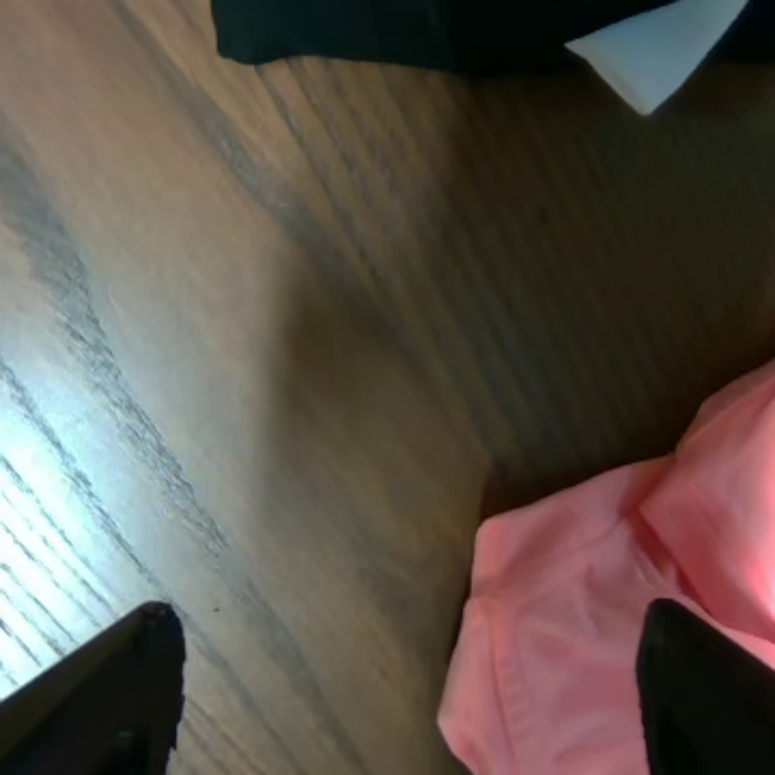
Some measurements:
Aligning the TCP with the black fabric at x=461, y=44 requires a shift to the right.
Pointing the TCP at the black fabric at x=461, y=44 means moving it in the image up.
Along the tool axis, the black fabric at x=461, y=44 sits beyond the tool tip by 108 millimetres.
